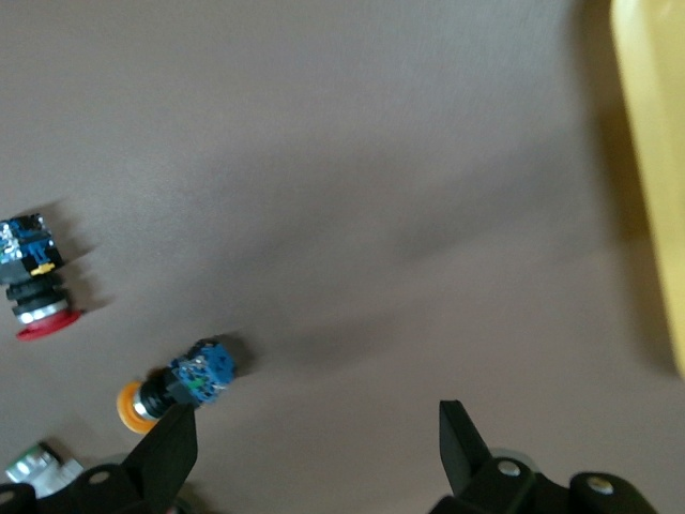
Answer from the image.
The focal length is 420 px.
What's the hand-relative offset to the yellow tray at pixel (648,27)?
a: right by 151 millimeters, down by 162 millimeters, forward by 43 millimeters
b: left by 151 millimeters, up by 162 millimeters, forward by 43 millimeters
c: right by 151 millimeters, up by 162 millimeters, forward by 43 millimeters
d: left by 151 millimeters, down by 162 millimeters, forward by 43 millimeters
c: right by 151 millimeters, up by 162 millimeters, forward by 43 millimeters

